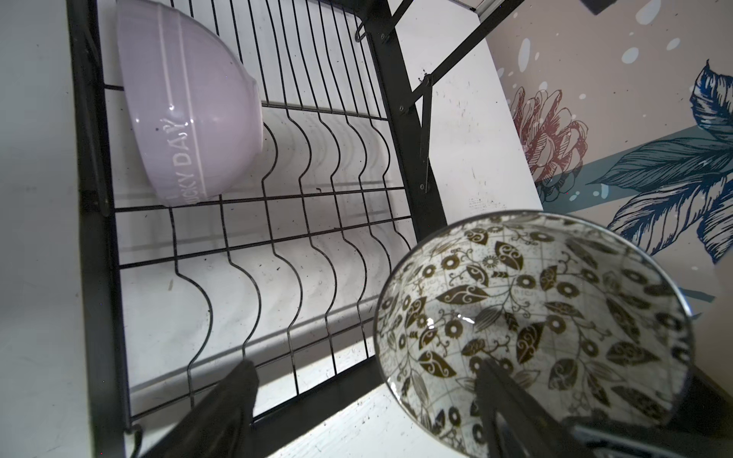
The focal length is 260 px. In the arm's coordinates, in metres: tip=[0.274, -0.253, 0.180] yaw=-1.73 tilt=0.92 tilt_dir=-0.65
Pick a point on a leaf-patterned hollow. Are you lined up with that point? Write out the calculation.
Leaf-patterned hollow: pixel (535, 317)
Going straight down, the gripper lands at: (264, 338)
Gap right in the image ≈ 0.107 m
Gap up in the image ≈ 0.016 m
Image right, in the arm's axes = (cos(yaw), sin(yaw)) = (cos(-1.73), sin(-1.73)) = (-0.159, -0.987)
Image up, in the arm's axes = (-sin(yaw), cos(yaw)) = (0.987, -0.159)
Move = gap right × image right + gap up × image up = 0.107 × (-0.159, -0.987) + 0.016 × (0.987, -0.159) = (-0.001, -0.108) m
Target = tip + move = (0.274, -0.253) + (-0.001, -0.108) = (0.273, -0.361) m
Distance to move = √((-0.001)² + (-0.108)²) = 0.108 m
Lined up (within 0.02 m)? 0.108 ≥ 0.02, so no
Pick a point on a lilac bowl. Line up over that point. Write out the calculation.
Lilac bowl: pixel (190, 111)
Going straight down, the gripper lands at: (264, 338)
Gap right in the image ≈ -0.072 m
Gap up in the image ≈ 0.109 m
Image right, in the arm's axes = (cos(yaw), sin(yaw)) = (cos(-1.73), sin(-1.73)) = (-0.159, -0.987)
Image up, in the arm's axes = (-sin(yaw), cos(yaw)) = (0.987, -0.159)
Move = gap right × image right + gap up × image up = -0.072 × (-0.159, -0.987) + 0.109 × (0.987, -0.159) = (0.119, 0.054) m
Target = tip + move = (0.274, -0.253) + (0.119, 0.054) = (0.393, -0.199) m
Distance to move = √(0.119² + 0.054²) = 0.131 m
Lined up already (within 0.02 m)? 0.131 ≥ 0.02, so no
